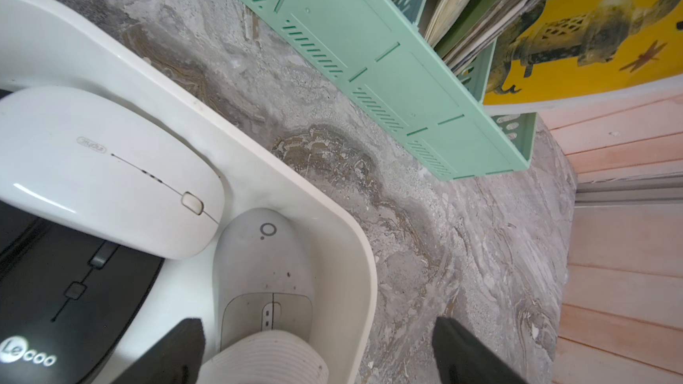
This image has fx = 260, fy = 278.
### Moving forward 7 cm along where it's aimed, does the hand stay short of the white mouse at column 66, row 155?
no

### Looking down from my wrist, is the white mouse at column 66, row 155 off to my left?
yes

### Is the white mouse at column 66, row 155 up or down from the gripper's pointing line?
up

